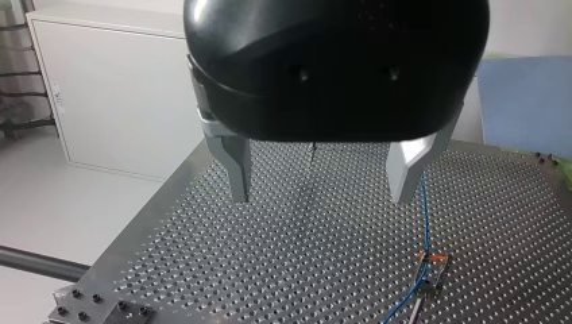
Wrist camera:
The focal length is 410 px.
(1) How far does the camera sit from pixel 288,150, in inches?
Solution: 36.7 inches.
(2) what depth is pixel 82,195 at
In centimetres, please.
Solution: 184.2 centimetres.
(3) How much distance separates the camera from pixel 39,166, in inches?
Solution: That's 78.7 inches.
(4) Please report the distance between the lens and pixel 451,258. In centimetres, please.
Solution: 43.4 centimetres, roughly.
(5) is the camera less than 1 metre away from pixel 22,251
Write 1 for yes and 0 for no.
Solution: 1
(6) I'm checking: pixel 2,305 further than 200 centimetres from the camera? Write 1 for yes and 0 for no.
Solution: 0
